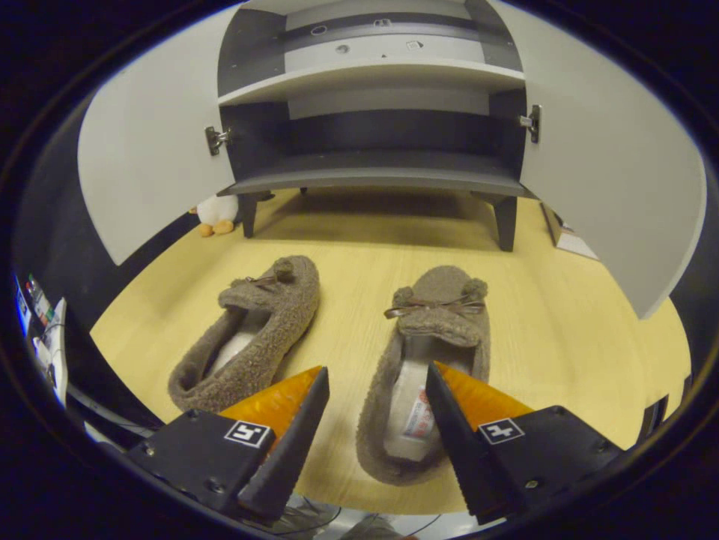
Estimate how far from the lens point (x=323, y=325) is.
It's roughly 25.7 centimetres from the lens.
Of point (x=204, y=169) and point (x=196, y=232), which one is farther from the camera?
point (x=196, y=232)
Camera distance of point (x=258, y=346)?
16.6 centimetres or so.
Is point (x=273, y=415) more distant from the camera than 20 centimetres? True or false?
False
